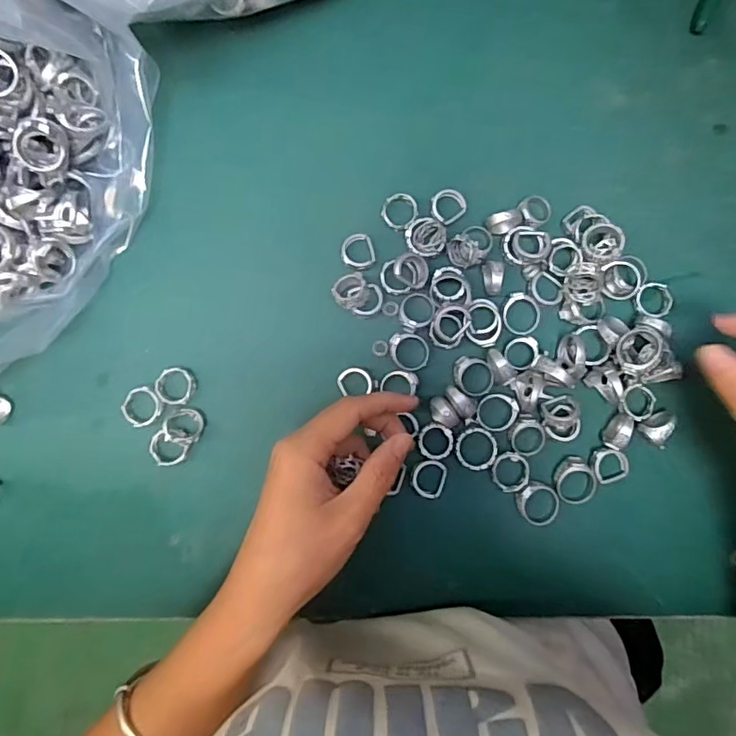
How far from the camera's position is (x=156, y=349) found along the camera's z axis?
377 millimetres

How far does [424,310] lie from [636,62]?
0.234m

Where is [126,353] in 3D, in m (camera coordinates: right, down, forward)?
(-0.160, -0.011, 0.373)

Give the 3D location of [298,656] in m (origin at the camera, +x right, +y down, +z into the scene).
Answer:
(-0.033, 0.138, 0.278)

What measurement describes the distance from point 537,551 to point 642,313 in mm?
171

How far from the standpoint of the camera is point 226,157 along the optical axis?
0.380 metres

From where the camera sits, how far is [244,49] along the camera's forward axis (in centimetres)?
36.7

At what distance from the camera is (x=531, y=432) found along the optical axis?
1.162ft

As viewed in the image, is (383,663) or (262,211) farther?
(262,211)

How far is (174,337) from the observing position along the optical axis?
14.93 inches

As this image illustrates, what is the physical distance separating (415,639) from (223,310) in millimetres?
239

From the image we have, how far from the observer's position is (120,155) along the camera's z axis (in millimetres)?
356

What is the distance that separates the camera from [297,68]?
374mm

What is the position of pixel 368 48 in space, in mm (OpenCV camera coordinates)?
(1, -228, 375)

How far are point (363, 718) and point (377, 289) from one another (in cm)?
23.3

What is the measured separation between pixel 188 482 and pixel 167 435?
0.119ft

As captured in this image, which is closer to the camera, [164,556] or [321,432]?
[321,432]

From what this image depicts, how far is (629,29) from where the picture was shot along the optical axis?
0.361 m

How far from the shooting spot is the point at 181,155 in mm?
372

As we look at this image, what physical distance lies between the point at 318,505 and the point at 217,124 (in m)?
0.269
